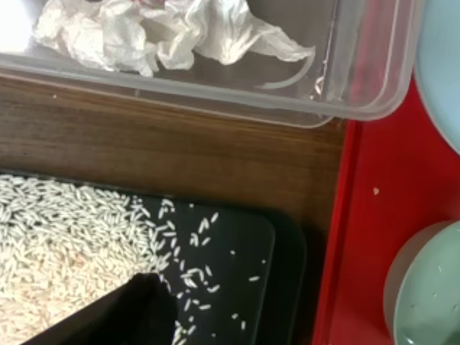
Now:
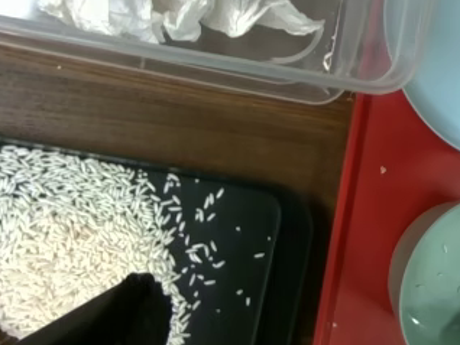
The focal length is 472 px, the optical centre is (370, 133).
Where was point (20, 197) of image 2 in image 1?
[16, 225]
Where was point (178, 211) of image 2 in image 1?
[173, 236]
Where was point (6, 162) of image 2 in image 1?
[2, 191]
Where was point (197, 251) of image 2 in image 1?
[192, 276]
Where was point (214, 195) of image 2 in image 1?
[209, 220]
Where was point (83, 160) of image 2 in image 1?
[78, 188]
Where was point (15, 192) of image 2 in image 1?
[10, 221]
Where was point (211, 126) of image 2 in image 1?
[205, 151]
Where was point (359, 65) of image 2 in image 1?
[350, 89]
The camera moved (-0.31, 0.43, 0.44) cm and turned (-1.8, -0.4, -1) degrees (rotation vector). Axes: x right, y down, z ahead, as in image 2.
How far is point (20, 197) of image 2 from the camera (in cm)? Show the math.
In image 1: (16, 225)
Lens distortion: too large to triangulate
Depth ≈ 23.6 cm
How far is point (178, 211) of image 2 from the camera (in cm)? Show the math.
In image 1: (173, 236)
Lens distortion: small
Without the rotation = (173, 236) rotated by (1.8, 0.4, 1) degrees = (176, 217)
Parallax in y = 217 - 211 = 6 px, too small to triangulate
Depth ≈ 26.3 cm
